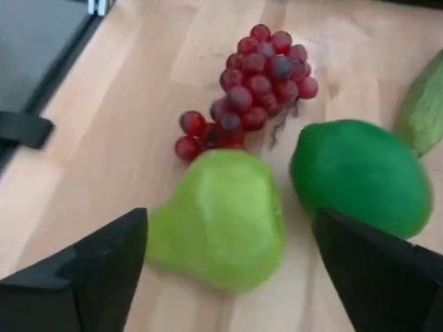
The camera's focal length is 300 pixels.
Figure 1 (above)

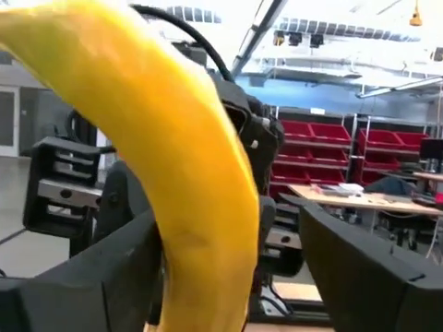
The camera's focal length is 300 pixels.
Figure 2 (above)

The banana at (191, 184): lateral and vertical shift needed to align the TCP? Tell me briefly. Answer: That's 1.3 cm to the left and 2.4 cm up.
